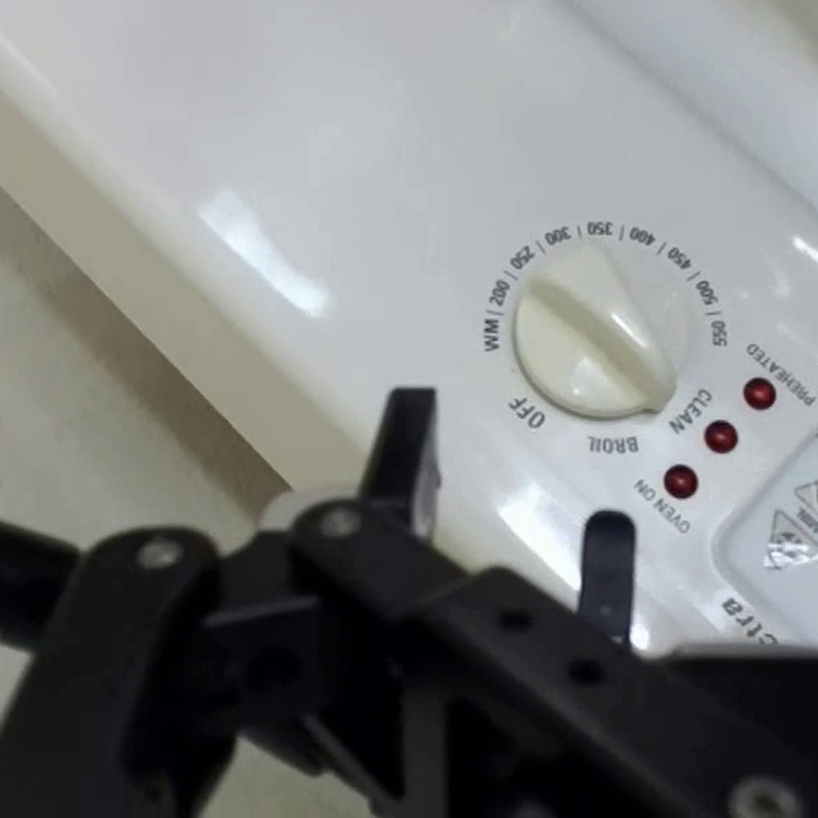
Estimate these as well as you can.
### Give your best guess for how wide the white round knob is. Measure in centimetres.
approx. 3.8cm

